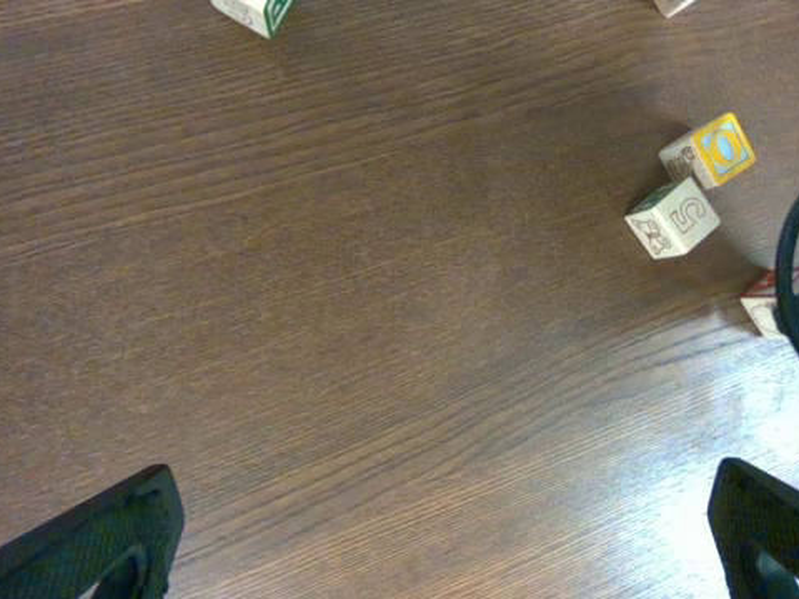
1. From the gripper's perspective, how far above or below its aim is the yellow-faced cube at [711, 155] in m? Return JSON. Use signs: + is up.
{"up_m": 0.016}
2. what is distance of the yellow-faced cube at [711, 155] to the camera
(in m) Return JSON.
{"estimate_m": 0.286}
3. Is the yellow-faced cube at [711, 155] leftward or rightward of the gripper? Return JSON.
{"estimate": "right"}
